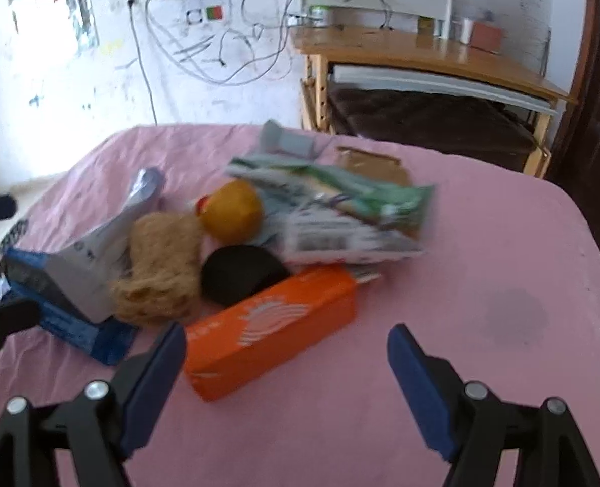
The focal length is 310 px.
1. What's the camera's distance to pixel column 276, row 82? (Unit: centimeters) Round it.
approximately 136 centimeters
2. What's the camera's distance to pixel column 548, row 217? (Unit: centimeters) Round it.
approximately 22 centimeters
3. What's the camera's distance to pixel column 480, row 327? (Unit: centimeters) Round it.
approximately 15 centimeters
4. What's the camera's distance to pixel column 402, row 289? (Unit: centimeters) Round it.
approximately 18 centimeters
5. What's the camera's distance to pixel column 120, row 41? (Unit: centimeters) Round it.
approximately 111 centimeters
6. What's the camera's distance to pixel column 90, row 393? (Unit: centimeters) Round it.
approximately 6 centimeters
